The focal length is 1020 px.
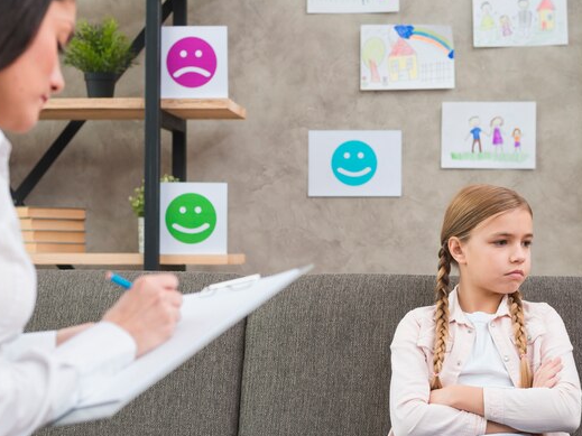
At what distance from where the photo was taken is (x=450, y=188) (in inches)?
134

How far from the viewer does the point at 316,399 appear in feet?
6.71

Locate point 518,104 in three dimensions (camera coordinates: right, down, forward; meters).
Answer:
(0.75, -0.37, 3.36)

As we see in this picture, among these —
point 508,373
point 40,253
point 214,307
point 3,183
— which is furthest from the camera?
point 40,253

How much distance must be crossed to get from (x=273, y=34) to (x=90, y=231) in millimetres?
936

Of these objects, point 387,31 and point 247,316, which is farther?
point 387,31

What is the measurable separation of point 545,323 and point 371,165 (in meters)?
1.55

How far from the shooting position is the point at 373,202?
136 inches

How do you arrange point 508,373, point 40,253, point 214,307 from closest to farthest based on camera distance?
point 214,307 → point 508,373 → point 40,253

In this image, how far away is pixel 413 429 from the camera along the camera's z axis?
5.91 ft

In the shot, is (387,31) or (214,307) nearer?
(214,307)

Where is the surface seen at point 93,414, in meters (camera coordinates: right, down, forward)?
(-0.19, 0.19, 0.98)

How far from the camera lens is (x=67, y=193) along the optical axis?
11.8 feet

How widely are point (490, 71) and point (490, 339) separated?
5.34 feet

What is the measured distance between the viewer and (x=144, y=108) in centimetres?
318

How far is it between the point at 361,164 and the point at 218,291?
2.17 metres

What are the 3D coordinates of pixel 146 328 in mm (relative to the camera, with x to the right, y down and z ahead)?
(-152, 117, 1076)

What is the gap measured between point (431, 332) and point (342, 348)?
0.67ft

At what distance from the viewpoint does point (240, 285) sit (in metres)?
1.37

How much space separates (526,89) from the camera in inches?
133

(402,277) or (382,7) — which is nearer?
(402,277)

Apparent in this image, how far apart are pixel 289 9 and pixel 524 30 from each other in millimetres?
793

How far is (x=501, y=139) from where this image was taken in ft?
11.1
